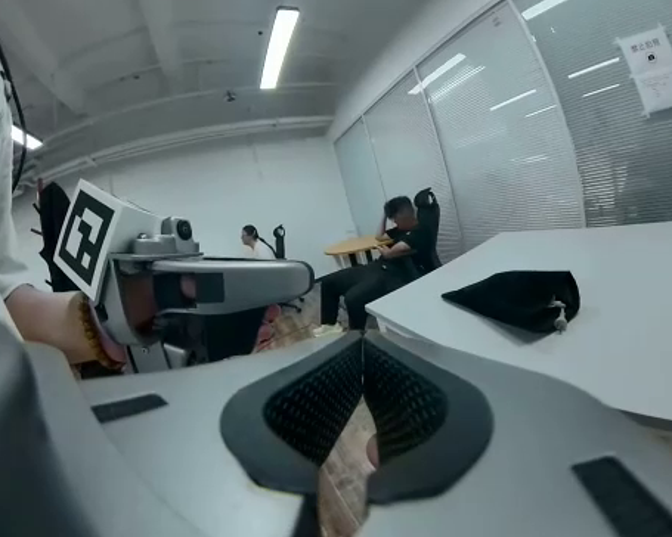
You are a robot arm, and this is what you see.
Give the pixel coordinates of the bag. (520,298)
